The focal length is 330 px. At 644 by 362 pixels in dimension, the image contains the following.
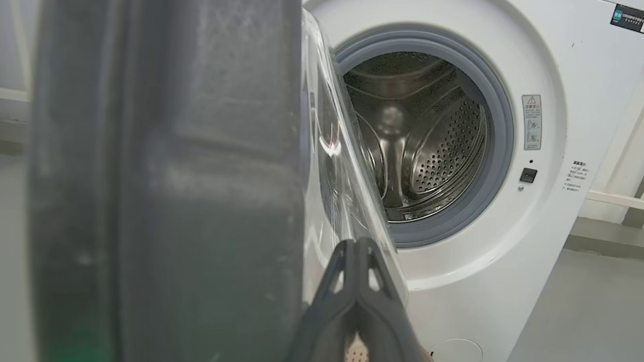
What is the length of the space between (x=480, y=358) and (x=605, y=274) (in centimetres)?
83.5

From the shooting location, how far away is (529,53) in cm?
40.4

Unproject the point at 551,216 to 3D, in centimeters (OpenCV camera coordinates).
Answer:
(34.7, 5.4, 46.4)

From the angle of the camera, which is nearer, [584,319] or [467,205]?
[467,205]

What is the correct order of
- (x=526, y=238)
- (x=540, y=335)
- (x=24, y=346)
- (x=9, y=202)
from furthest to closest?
1. (x=9, y=202)
2. (x=540, y=335)
3. (x=24, y=346)
4. (x=526, y=238)

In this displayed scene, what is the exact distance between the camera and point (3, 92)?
4.330 feet

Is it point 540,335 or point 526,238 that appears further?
point 540,335

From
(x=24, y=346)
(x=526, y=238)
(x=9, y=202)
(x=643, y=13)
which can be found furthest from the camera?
(x=9, y=202)

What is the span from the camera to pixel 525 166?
460 millimetres

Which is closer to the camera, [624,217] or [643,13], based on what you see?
[643,13]

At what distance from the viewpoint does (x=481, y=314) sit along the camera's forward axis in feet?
1.788

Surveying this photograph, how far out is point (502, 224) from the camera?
49.7 centimetres

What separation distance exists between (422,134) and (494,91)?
28.1 centimetres

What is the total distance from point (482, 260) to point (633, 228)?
120.5 centimetres

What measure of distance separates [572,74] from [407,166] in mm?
404

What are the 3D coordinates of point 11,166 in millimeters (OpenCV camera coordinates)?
(-1110, -50, 1281)

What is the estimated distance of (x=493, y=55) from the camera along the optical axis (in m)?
0.413

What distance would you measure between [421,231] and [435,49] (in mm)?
278

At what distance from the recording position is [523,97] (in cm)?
42.6

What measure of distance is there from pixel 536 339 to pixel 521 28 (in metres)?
0.736

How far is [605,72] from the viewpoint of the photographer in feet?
1.257

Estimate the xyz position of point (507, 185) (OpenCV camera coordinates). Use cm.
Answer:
(27.9, 0.7, 47.5)

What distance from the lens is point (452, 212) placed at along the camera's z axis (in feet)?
1.691
